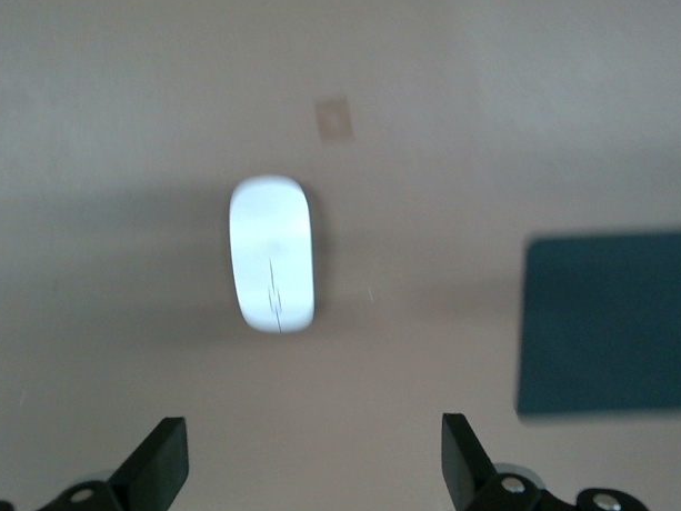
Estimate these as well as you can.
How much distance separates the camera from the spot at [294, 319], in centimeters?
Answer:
It's roughly 33.9 cm from the lens.
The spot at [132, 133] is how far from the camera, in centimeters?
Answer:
Estimated at 31.2 cm.
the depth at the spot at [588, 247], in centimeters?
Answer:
Roughly 33.1 cm.
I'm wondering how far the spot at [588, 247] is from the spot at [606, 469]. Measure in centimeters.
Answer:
Somewhere around 21.6 cm.
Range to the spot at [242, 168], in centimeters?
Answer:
That's 31.8 cm.
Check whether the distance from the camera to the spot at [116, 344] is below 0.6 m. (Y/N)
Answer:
Y
